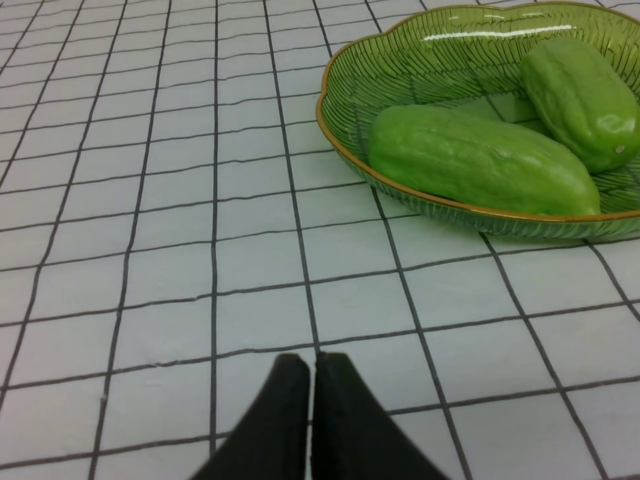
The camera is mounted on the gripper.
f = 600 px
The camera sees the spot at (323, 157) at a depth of thirty-nine centimetres.
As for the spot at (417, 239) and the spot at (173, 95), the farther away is the spot at (173, 95).
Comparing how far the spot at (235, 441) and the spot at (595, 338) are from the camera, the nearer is the spot at (235, 441).
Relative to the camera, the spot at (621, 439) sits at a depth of twenty-four centimetres.
